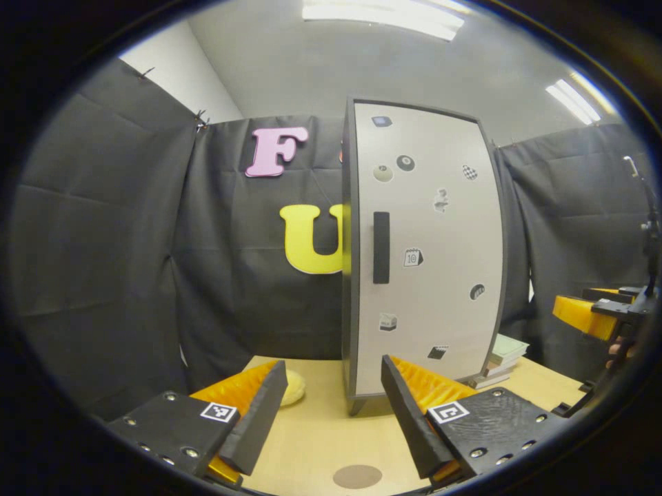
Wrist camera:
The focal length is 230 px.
Prompt: Where along the depth axis is the dark bar handle at (x=380, y=248), counting from the camera?
Response: about 0.408 metres

Prompt: ok so point (x=449, y=357) and point (x=279, y=200), which one is further away from the camera in this shot
Response: point (x=279, y=200)

Prompt: quick q: the round black ball sticker at (x=406, y=162) under 0.2 metres from the cam? (Y/N)
Response: N

